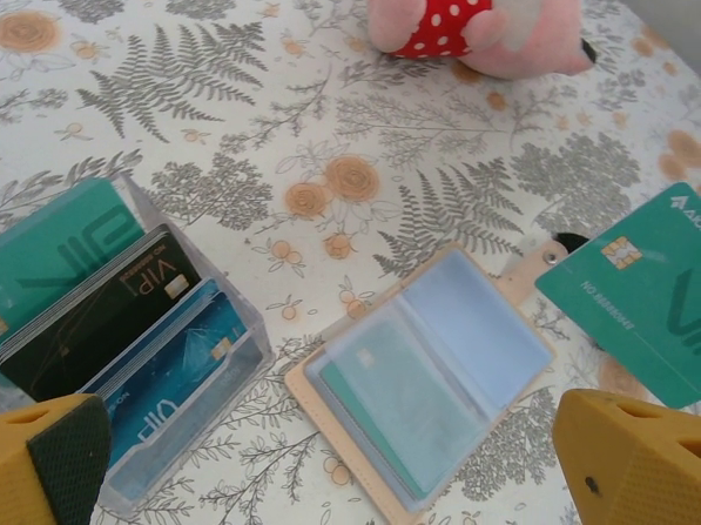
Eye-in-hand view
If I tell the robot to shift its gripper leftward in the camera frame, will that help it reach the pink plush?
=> no
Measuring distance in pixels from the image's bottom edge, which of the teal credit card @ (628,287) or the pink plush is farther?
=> the pink plush
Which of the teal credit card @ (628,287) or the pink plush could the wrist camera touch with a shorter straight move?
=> the teal credit card
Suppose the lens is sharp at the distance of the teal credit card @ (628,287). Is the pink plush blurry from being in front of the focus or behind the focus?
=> behind the focus
